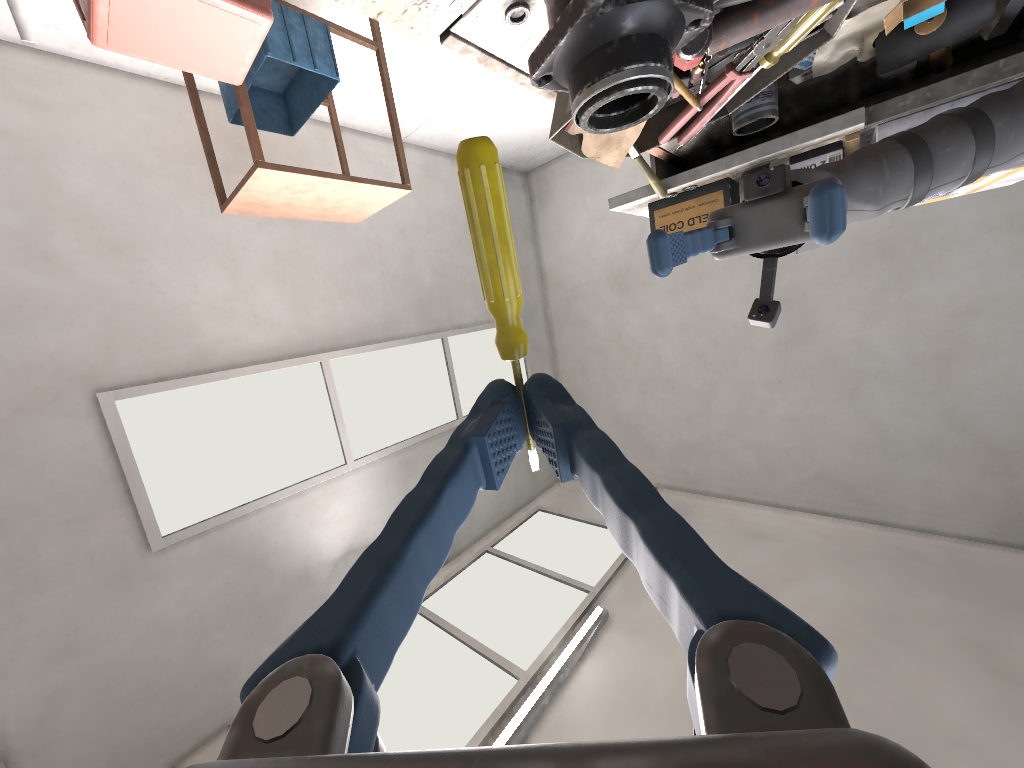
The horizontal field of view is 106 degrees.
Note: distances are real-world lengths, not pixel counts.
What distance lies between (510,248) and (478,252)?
12 millimetres

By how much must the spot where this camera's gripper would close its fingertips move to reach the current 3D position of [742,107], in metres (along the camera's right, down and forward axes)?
(0.440, -0.545, 0.574)

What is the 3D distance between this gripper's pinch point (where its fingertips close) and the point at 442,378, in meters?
2.453

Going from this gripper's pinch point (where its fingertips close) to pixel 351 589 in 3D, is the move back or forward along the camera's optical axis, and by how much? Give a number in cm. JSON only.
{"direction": "back", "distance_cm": 8.8}

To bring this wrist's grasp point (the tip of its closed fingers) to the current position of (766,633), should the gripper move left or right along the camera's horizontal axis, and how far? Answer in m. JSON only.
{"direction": "right", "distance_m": 0.035}

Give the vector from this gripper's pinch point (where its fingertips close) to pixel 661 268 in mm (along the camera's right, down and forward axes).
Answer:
(107, -98, 117)

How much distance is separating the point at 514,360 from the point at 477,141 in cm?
7.6

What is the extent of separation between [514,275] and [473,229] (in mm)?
21

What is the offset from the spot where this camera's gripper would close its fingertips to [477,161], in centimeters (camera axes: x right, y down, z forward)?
(-1.7, -8.3, -5.1)

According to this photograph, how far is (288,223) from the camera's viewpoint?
1.905m

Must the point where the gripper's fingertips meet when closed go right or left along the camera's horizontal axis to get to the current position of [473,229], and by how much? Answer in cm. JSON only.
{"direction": "left", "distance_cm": 1.9}

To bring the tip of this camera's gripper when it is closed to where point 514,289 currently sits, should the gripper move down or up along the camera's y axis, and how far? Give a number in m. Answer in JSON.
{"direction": "up", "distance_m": 0.046}

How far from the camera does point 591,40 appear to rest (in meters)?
0.164

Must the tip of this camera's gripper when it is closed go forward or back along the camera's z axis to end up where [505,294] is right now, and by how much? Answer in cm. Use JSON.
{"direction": "back", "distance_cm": 3.3}

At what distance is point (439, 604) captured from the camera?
222.3 cm

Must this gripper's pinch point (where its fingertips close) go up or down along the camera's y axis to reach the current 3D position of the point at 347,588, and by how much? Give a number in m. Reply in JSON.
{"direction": "down", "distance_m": 0.036}

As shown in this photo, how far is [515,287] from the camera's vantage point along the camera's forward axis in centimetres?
14.5

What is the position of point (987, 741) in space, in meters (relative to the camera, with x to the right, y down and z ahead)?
(1.492, 1.122, 1.218)

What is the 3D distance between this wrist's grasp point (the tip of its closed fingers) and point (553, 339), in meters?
3.345

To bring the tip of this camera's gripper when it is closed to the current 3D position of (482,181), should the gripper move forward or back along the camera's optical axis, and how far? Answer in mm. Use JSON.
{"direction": "back", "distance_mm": 48}
